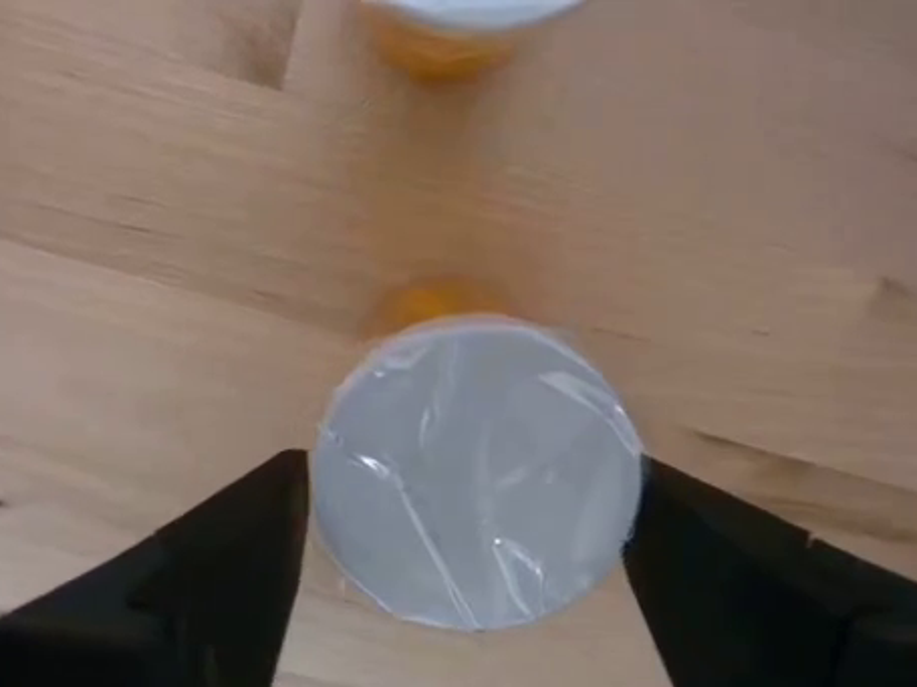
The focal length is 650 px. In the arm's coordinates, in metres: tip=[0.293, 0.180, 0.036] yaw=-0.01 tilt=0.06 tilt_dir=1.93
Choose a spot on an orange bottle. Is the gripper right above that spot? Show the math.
Orange bottle: pixel (474, 494)
Going straight down, the gripper lands at: (465, 471)
Gap right in the image: about 0.000 m
Gap up in the image: about 0.007 m, ignoring height (the point only appears below the landing spot because of the viewpoint)
Image right, in the arm's axes = (cos(yaw), sin(yaw)) = (cos(-0.01), sin(-0.01)) = (1.000, -0.010)
Image up, in the arm's axes = (-sin(yaw), cos(yaw)) = (0.010, 1.000)
Move = gap right * image right + gap up * image up = 0.000 * (1.000, -0.010) + 0.007 * (0.010, 1.000) = (0.000, 0.007) m
New position = tip + move = (0.293, 0.180) + (0.000, 0.007) = (0.293, 0.187) m
Distance to move = sqrt(0.000^2 + 0.007^2) = 0.007 m
Lined up (within 0.02 m)? 0.007 < 0.02, so yes
